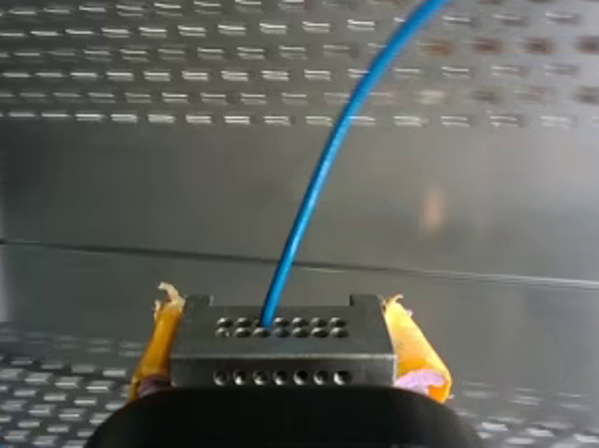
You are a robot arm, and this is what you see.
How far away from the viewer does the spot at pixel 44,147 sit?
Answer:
Approximately 31.0 cm.
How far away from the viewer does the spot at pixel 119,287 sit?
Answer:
Approximately 31.5 cm.
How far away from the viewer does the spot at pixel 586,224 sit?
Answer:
Approximately 26.0 cm.
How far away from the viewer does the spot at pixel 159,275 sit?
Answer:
Approximately 30.9 cm.
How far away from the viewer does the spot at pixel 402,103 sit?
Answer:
Approximately 26.7 cm.
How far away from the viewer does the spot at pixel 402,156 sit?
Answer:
Approximately 27.1 cm.
